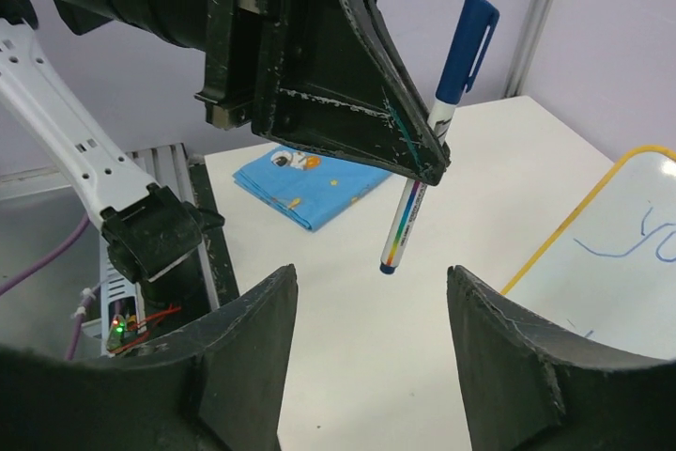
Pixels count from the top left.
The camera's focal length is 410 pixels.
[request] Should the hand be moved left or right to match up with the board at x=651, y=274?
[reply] right
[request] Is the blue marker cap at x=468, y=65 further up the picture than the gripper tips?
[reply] yes
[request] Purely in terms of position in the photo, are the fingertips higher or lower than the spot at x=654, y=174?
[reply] lower
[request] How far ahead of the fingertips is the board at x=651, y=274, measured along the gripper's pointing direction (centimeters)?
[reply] 10.6 cm
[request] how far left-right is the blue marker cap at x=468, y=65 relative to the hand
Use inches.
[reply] right 1.5 in
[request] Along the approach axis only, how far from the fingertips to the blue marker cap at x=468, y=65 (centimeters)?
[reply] 7.1 cm
